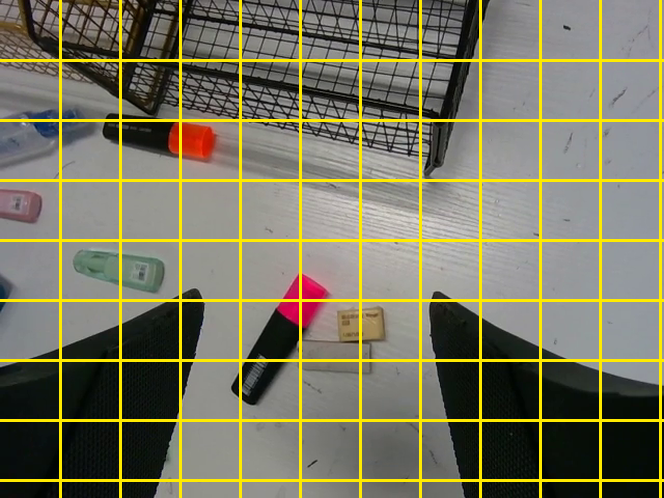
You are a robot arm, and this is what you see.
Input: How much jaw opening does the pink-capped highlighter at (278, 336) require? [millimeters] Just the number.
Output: 26
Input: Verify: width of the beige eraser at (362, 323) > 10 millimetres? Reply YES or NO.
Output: YES
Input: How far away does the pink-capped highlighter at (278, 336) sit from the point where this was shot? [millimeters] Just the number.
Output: 300
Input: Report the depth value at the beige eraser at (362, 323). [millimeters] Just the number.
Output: 291
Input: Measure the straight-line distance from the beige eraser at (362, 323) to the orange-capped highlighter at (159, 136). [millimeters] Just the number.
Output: 229
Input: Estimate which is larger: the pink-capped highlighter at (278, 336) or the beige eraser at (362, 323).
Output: pink-capped highlighter
